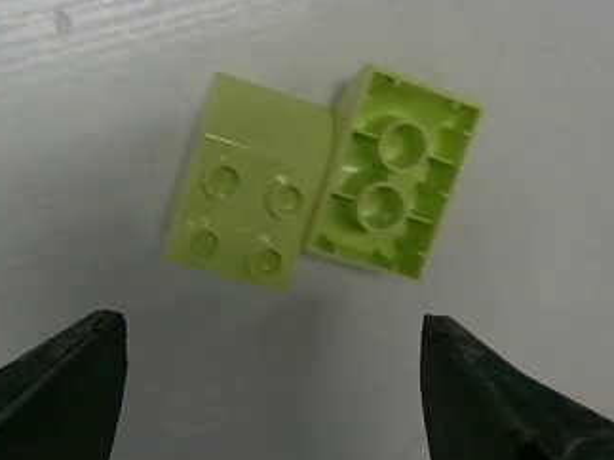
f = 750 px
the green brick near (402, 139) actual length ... 4.7 cm.
